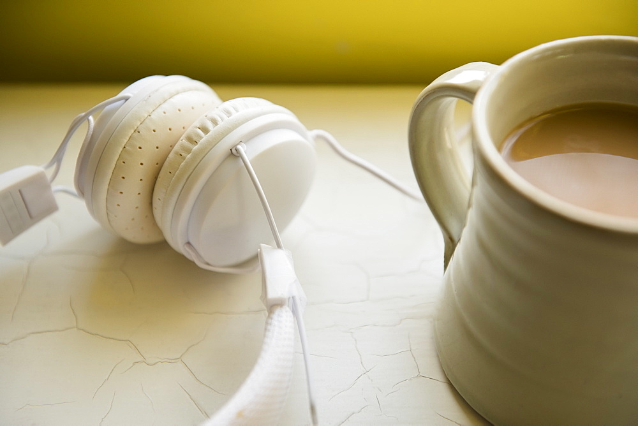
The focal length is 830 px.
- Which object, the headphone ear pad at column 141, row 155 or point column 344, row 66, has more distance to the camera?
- That would be point column 344, row 66.
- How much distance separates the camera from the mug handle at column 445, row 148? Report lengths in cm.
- The mug handle at column 445, row 148 sits about 32.9 centimeters away.
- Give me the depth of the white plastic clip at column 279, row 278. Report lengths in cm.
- Roughly 32.1 centimeters from the viewpoint.
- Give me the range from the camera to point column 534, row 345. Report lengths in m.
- Its depth is about 0.281 meters.
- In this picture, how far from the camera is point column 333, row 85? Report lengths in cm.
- About 47.5 centimeters.
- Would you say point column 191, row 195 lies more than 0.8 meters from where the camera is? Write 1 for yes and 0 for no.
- 0
